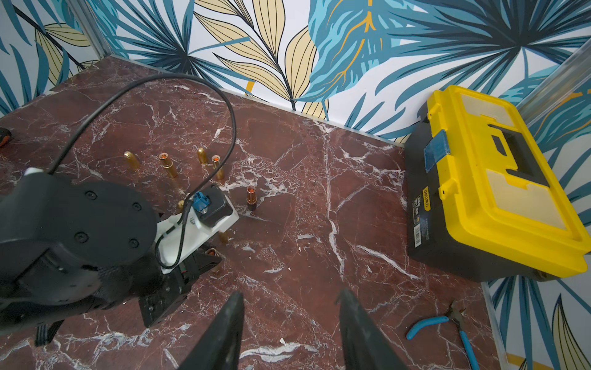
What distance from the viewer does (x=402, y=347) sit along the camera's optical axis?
0.337 meters

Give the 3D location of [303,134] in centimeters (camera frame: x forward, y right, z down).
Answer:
(58.2, 3.6, -12.4)

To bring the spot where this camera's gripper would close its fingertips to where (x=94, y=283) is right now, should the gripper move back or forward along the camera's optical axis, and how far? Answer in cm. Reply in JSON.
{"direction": "forward", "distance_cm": 4.0}

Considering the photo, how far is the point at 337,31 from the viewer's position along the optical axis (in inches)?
19.12

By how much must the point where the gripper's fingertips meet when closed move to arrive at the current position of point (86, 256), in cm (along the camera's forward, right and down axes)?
(2.3, -11.7, -1.1)

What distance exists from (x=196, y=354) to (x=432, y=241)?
0.406m

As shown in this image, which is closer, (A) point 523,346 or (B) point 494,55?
(A) point 523,346

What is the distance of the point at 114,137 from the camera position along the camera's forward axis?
0.494 metres

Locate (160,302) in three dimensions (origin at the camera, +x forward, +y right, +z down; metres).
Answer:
(0.221, -0.139, 0.119)

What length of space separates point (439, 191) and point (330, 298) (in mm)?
254

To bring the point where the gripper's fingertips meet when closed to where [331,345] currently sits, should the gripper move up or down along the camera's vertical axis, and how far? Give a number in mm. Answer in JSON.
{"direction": "down", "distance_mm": 189}

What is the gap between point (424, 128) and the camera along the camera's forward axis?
492 millimetres

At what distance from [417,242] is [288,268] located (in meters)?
0.254

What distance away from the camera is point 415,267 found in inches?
16.29

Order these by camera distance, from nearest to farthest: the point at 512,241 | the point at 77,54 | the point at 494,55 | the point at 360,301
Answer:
the point at 512,241, the point at 360,301, the point at 494,55, the point at 77,54

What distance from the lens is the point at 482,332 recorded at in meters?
0.365

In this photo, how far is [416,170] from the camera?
0.489 meters

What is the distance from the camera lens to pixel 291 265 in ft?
1.266

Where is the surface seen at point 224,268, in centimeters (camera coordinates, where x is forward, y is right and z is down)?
(36.8, -11.7, 14.2)

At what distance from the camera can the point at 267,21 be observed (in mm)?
509

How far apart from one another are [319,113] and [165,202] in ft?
1.570

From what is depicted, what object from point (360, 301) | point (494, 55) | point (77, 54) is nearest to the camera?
point (360, 301)

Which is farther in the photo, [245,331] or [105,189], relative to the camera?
[245,331]

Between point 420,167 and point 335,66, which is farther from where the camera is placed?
point 335,66

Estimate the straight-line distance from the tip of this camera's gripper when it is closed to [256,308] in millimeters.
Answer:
290

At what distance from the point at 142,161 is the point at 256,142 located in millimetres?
263

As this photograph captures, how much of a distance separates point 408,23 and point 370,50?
3.30 inches
